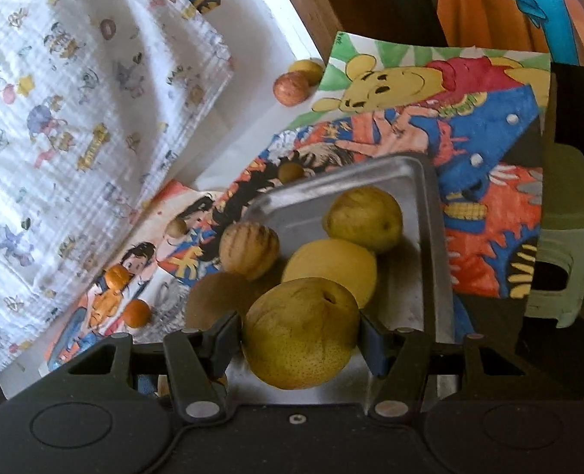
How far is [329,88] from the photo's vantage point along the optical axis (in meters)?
0.51

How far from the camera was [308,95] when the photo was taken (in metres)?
0.54

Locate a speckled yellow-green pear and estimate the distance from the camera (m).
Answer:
(301, 332), 0.113 m

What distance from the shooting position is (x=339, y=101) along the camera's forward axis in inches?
18.63

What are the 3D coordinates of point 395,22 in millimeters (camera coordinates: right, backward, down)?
(232, -584, -486)

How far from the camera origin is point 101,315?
1.265 feet

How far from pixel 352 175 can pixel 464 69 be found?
261 mm

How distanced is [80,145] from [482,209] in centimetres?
47.3

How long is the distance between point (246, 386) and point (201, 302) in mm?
72

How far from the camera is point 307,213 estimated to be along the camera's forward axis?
0.31m

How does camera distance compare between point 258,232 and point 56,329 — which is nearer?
point 258,232

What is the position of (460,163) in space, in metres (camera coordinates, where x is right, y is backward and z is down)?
(0.143, -0.242, -0.063)

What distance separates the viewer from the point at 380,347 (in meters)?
0.10

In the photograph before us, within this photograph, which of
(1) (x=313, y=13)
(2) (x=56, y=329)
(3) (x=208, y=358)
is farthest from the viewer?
(1) (x=313, y=13)

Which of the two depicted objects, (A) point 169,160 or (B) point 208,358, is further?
(A) point 169,160

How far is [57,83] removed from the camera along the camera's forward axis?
0.31 meters

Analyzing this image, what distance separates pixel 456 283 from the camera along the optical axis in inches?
7.44

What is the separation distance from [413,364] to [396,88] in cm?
44.0
